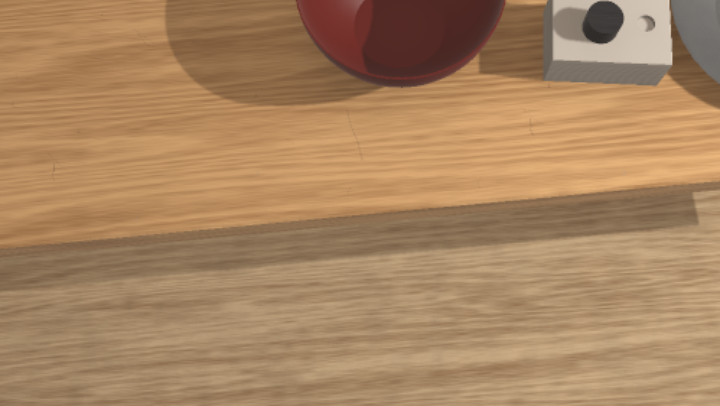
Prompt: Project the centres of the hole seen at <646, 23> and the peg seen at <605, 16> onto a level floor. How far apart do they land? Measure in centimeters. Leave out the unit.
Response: 3.0

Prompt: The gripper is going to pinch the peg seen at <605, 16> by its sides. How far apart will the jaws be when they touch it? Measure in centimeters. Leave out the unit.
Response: 2.3

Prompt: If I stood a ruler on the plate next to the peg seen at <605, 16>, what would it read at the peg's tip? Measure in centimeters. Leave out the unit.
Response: 1.5

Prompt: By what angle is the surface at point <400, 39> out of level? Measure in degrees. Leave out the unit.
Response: 0

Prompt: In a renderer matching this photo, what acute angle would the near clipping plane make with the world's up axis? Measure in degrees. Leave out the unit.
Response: 75

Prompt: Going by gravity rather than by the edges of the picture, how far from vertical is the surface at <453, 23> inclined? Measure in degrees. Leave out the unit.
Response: 46

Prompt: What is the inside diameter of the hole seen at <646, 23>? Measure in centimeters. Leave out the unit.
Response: 1.2

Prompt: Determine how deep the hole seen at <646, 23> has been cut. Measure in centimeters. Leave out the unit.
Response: 0.4

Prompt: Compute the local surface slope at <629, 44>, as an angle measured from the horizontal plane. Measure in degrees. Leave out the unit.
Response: 0

